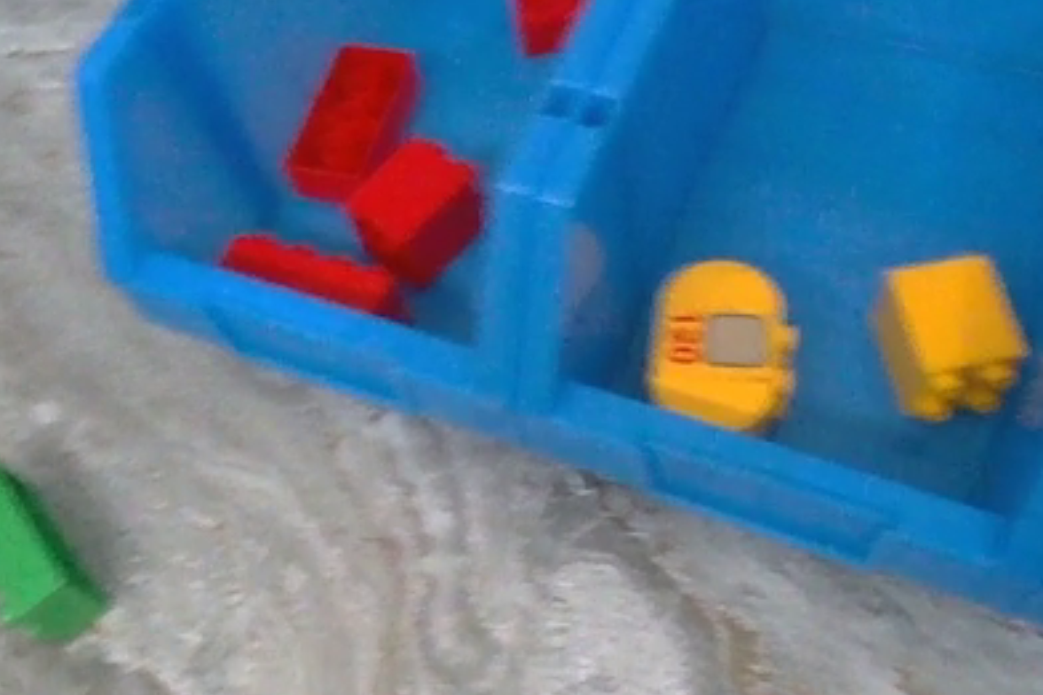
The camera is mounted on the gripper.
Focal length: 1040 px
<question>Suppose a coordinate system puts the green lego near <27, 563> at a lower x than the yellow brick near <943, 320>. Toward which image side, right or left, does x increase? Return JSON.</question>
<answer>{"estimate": "right"}</answer>
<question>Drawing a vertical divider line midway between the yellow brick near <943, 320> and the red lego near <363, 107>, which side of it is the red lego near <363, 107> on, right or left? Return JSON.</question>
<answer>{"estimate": "left"}</answer>
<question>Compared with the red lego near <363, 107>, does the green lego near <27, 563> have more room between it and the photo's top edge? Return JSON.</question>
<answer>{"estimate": "yes"}</answer>
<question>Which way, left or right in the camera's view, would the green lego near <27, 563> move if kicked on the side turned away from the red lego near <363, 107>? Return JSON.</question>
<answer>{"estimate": "right"}</answer>
